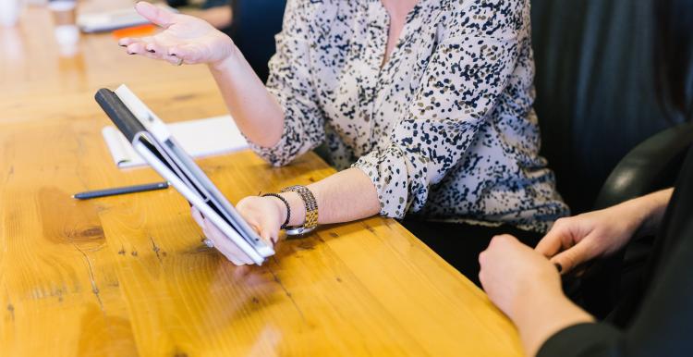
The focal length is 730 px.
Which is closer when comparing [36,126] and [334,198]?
[334,198]

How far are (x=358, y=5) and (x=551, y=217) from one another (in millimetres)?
600

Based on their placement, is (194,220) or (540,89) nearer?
(194,220)

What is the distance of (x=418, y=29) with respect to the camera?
142 cm

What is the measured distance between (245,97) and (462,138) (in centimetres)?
42

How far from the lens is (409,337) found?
86 centimetres

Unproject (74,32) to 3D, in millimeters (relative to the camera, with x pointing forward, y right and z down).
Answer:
(2346, -869, -465)

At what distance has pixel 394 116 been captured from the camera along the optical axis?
1.45 m

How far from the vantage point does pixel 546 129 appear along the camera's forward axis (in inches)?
66.1

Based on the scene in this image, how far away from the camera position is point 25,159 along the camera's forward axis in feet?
4.70

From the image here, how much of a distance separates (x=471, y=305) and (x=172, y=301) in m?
0.38

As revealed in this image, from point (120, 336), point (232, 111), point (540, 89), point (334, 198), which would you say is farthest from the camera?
point (540, 89)

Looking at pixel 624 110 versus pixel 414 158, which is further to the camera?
pixel 624 110

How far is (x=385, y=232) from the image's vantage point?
113 cm

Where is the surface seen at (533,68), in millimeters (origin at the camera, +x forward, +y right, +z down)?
(1471, 375, -219)

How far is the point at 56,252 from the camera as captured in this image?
1072 millimetres

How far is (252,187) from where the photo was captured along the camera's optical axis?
132 centimetres

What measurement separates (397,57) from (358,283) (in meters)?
0.61

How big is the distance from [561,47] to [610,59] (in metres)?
0.13

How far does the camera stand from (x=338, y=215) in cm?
116

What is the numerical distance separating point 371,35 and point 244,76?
0.30 metres

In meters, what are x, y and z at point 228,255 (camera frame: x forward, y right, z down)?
(1.03, -0.16, 0.11)

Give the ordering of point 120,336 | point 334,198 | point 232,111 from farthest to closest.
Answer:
point 232,111
point 334,198
point 120,336
